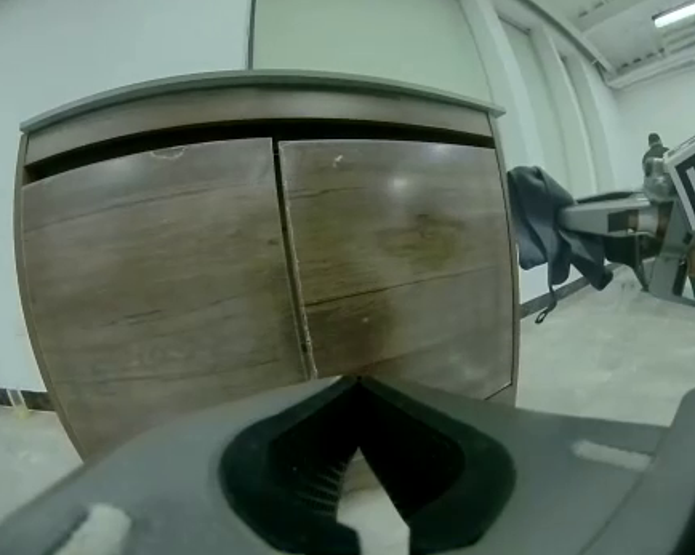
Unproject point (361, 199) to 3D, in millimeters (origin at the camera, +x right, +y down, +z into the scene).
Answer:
(17, -99, 292)

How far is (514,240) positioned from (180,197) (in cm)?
51.2

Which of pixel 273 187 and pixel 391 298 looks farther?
pixel 391 298

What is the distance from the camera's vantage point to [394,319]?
319mm

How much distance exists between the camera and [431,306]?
1.099ft

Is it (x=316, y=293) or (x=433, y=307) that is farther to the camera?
(x=433, y=307)

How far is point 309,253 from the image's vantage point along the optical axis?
0.280 metres

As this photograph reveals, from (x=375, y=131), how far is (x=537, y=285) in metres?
1.355

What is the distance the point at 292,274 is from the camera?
0.276 metres

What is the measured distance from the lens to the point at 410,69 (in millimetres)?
1040

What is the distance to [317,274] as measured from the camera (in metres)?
0.285

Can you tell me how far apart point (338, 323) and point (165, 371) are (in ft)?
0.718

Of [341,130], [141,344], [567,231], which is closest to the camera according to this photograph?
[567,231]

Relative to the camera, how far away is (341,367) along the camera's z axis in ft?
0.994

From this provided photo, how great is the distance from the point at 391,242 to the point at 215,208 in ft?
0.715

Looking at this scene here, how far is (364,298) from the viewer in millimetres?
304

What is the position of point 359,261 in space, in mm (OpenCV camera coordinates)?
(15, -20, 299)

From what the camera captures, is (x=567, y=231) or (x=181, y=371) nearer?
(x=567, y=231)

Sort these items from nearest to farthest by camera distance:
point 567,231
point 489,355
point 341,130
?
1. point 567,231
2. point 341,130
3. point 489,355

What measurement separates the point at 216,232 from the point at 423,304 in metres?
0.280

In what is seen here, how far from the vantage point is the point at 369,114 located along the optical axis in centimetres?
28.2

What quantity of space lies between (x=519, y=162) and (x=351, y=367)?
1603mm

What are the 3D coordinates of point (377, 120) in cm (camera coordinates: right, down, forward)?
(4.0, -21.2, 28.6)
